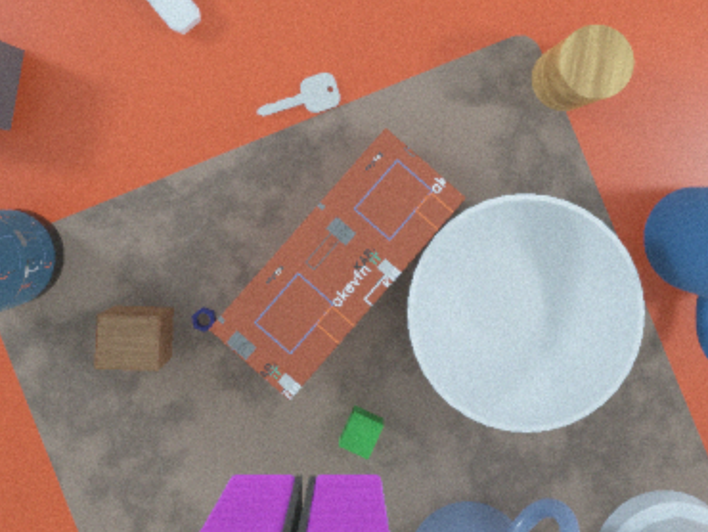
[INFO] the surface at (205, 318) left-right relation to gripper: left
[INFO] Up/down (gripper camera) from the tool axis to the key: up
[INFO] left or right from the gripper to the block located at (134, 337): left
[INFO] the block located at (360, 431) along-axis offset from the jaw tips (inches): 13
